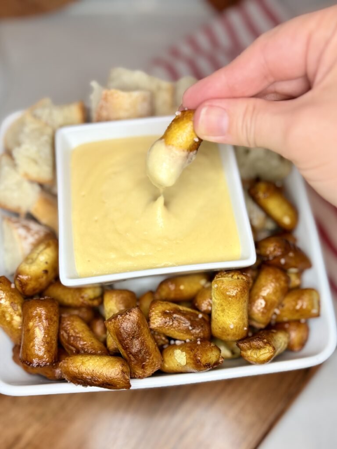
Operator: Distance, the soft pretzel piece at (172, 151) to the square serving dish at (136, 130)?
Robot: About 6.6 centimeters.
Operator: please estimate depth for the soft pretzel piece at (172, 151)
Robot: About 38.1 centimeters.
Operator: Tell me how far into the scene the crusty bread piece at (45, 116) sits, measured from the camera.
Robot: About 45.6 centimeters.
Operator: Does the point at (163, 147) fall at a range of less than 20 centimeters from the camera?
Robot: No.
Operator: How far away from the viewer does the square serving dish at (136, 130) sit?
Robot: About 44.2 centimeters.
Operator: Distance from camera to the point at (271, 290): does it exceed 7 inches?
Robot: Yes.
